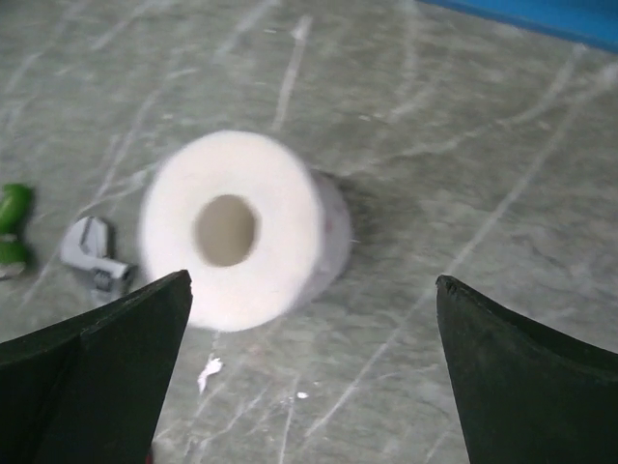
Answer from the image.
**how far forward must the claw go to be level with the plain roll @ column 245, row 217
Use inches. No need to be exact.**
3 inches.

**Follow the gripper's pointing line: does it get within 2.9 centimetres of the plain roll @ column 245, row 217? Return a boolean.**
False

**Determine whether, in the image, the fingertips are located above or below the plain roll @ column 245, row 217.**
Below.

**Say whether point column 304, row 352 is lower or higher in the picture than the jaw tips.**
Lower.

